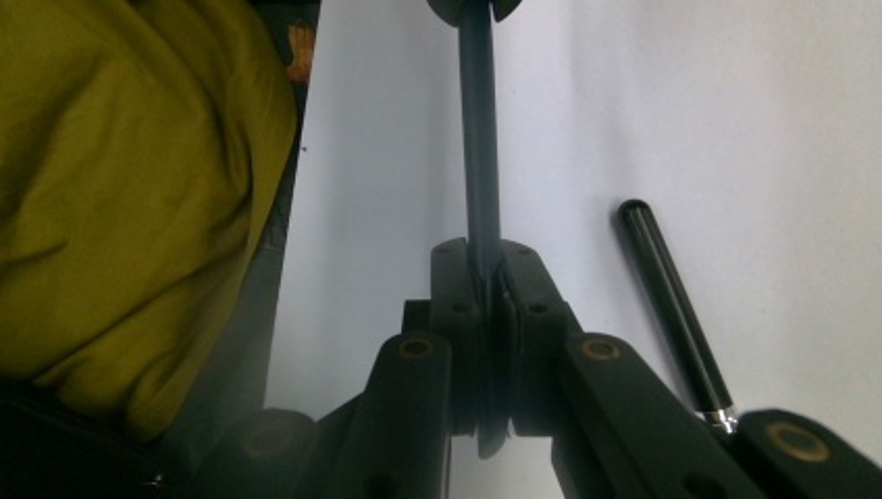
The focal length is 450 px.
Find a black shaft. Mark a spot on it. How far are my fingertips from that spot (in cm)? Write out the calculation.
Where the fingertips would meet: pixel (476, 274), depth ≈ 11.2 cm
Black shaft: pixel (662, 283), depth ≈ 15.3 cm
Forward = object depth − fingertip depth = 15.3 − 11.2 = 4.1 cm
Right of the fingertips ≈ 6.7 cm
Down from the fingertips ≈ 0.6 cm
Distance = √(forward² + right² + down²) = √(4.1² + 6.7² + 0.6²) = 7.9 cm
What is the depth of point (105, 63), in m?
0.236
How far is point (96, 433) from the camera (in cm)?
23.2
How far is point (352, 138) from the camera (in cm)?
18.6
